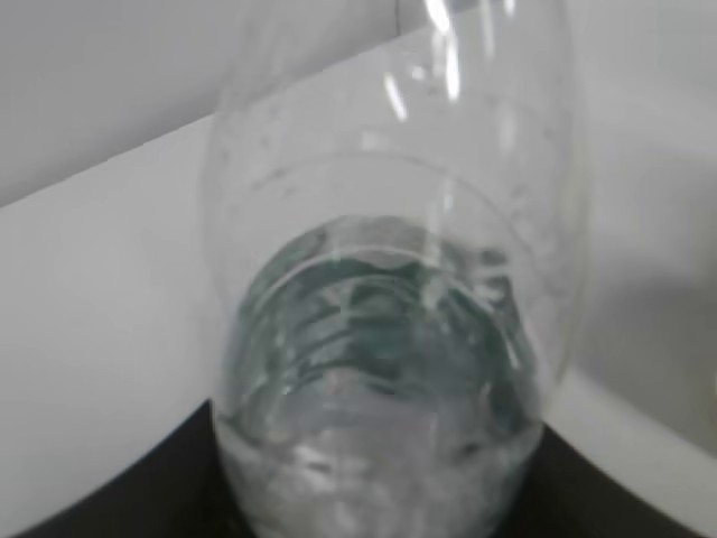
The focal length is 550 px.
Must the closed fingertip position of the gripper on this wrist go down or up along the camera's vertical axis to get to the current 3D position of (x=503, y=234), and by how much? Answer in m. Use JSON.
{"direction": "up", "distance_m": 0.039}

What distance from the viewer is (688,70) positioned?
0.357 metres

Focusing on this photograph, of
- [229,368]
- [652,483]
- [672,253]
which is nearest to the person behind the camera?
[652,483]

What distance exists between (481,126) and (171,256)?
193 millimetres

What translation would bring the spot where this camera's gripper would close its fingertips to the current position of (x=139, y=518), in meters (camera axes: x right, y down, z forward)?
(-0.029, 0.001, -0.053)

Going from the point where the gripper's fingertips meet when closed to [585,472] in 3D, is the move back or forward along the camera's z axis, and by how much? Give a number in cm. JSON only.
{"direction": "back", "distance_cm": 3.9}

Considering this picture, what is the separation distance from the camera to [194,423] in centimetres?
9.2

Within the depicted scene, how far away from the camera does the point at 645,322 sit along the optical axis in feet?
0.698

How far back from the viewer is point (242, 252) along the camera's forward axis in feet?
0.879

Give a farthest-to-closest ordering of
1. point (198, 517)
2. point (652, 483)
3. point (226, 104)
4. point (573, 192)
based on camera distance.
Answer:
1. point (226, 104)
2. point (573, 192)
3. point (652, 483)
4. point (198, 517)

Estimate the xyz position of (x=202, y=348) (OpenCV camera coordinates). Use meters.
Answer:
(-0.063, 0.039, 0.222)

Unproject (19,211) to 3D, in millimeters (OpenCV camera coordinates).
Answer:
(-185, -21, 304)

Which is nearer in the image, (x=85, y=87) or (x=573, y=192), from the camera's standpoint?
(x=573, y=192)

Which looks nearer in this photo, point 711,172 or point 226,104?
point 711,172

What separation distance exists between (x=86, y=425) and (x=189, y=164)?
0.167 meters

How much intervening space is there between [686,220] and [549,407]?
12.4cm

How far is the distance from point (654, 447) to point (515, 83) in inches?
10.01

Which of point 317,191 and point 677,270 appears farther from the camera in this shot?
point 317,191

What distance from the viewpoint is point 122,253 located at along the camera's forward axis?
0.270 meters

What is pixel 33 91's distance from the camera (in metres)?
0.295

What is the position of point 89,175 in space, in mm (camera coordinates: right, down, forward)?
(-157, -44, 324)

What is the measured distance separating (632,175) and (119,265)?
0.257 metres

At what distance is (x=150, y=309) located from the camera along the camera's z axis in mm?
241

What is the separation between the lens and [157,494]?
73 millimetres

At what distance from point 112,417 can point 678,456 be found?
0.192m

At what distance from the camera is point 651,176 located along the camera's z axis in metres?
0.279

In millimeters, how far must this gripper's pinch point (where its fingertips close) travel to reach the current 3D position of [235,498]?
35
